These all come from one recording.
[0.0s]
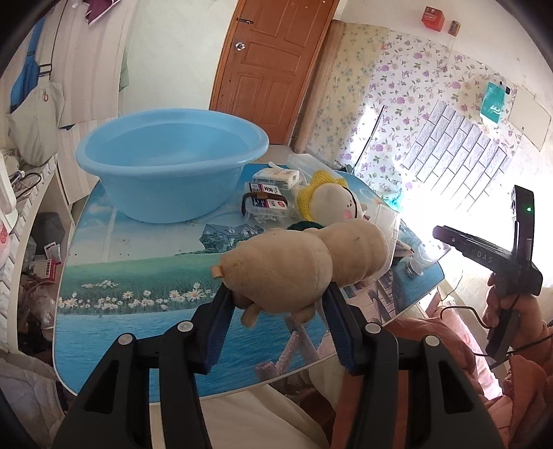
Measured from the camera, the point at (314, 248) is 4.1 inches away.
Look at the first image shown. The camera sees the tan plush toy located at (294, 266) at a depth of 3.8 inches.
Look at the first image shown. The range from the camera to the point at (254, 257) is 3.8 inches.
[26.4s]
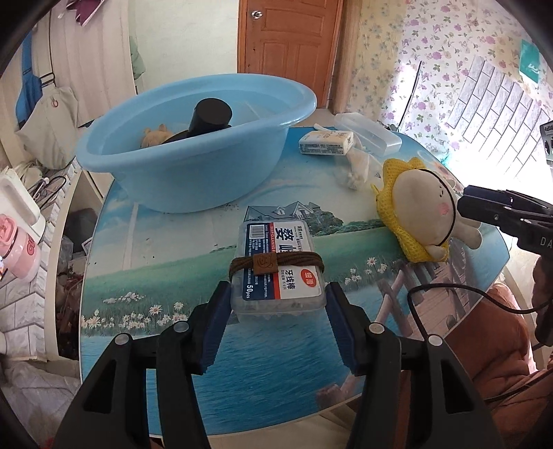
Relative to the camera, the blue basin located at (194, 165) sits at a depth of 5.0 inches.
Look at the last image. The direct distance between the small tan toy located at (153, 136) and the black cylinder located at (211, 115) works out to 6.2 inches.
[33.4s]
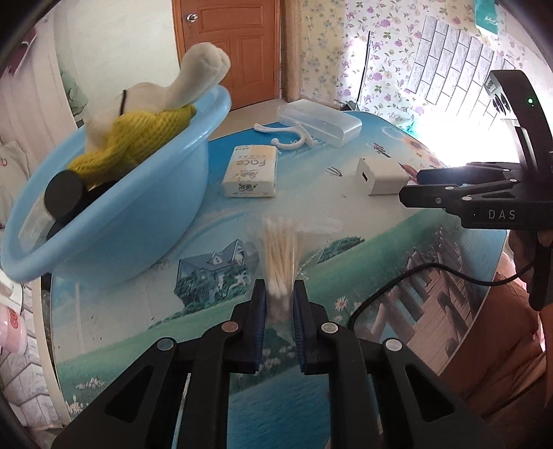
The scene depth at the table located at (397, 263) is 6.0 inches.
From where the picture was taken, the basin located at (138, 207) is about 3.5 inches away.
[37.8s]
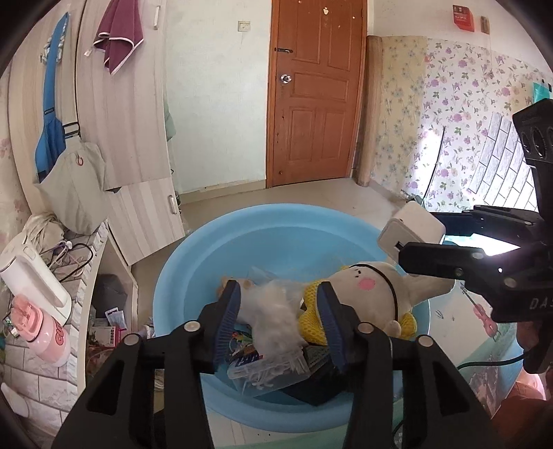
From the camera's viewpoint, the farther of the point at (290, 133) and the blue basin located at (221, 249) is the point at (290, 133).
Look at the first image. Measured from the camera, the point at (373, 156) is 56.8 inches away.
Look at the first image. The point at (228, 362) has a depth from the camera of 5.5 inches.
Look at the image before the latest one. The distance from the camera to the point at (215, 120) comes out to 4.1 inches.
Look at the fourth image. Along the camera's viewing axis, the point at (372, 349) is 2.5 inches out.
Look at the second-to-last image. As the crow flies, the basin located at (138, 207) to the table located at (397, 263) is 7.2 inches.
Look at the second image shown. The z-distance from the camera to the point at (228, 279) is 6.1 inches.
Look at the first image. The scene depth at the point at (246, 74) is 52.0 inches.
